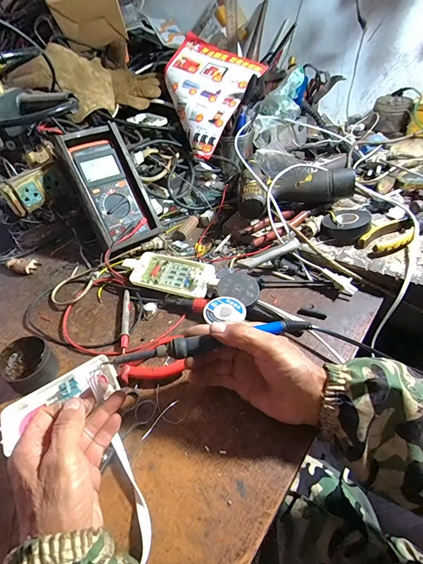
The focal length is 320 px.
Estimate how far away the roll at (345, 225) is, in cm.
53.0
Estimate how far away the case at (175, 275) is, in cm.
49.5
